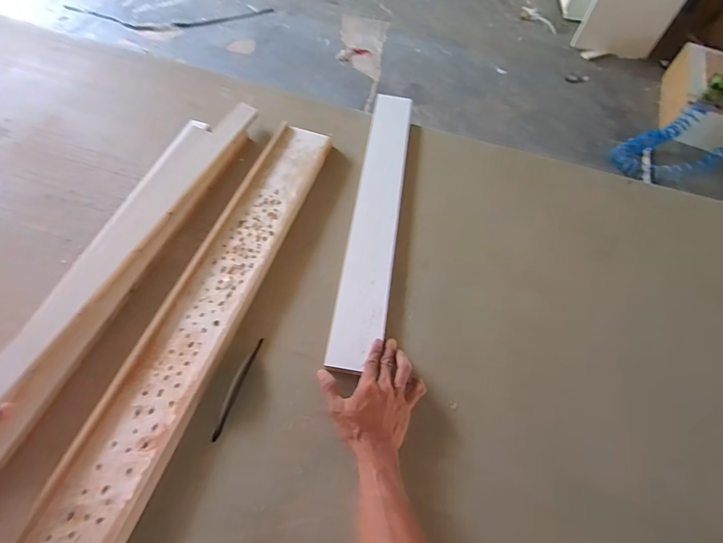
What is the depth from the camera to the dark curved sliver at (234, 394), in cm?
59.7
